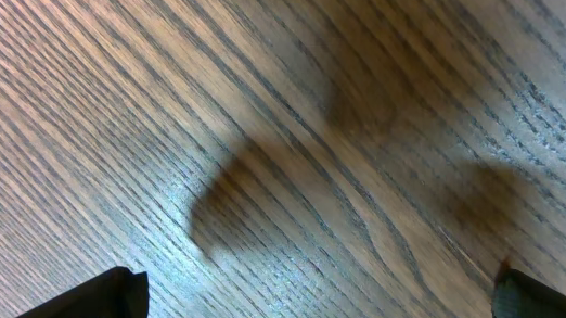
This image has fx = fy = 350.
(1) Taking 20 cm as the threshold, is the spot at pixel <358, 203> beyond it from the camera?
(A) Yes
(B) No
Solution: B
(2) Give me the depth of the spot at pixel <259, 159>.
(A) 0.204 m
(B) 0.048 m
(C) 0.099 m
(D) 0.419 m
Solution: C
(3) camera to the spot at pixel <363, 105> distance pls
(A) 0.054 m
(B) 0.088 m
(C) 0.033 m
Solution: B
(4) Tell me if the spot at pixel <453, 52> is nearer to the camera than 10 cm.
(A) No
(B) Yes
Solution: B
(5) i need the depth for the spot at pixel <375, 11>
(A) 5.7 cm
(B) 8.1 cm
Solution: B
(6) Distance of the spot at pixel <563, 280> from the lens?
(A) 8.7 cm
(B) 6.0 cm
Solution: A
